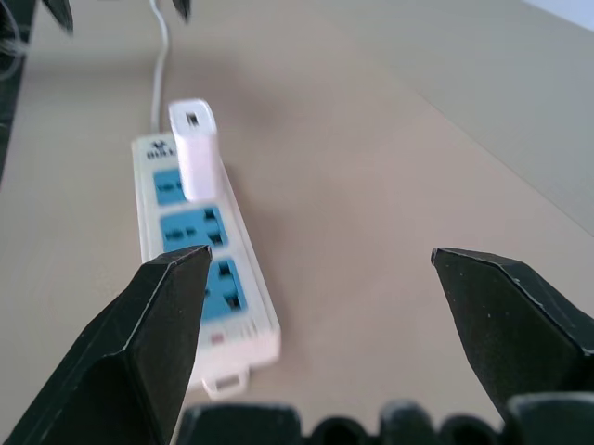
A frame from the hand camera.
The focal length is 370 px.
To grasp the charger, the gripper must open about 2 centimetres.
Of the two, the charger and the strip, the farther is the charger.
As the crow flies, the charger to the strip is 10 centimetres.
